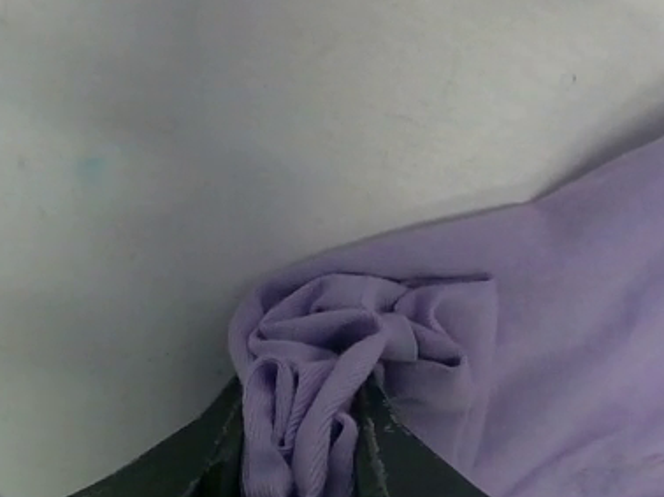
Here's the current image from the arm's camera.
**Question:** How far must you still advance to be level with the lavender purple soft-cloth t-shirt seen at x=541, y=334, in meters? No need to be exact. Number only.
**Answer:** 0.03

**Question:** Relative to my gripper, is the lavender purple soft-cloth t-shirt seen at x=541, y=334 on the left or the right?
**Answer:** right

